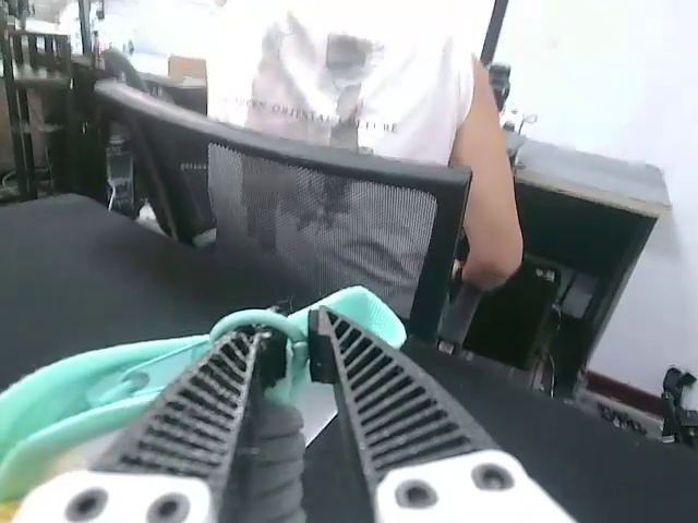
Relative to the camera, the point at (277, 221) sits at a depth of 0.692 meters.
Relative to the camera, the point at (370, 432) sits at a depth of 0.090 meters.
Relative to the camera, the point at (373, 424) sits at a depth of 0.091 meters.
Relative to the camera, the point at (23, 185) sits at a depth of 2.433 meters.
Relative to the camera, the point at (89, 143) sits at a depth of 2.487 meters.
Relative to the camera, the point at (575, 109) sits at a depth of 1.831 meters.
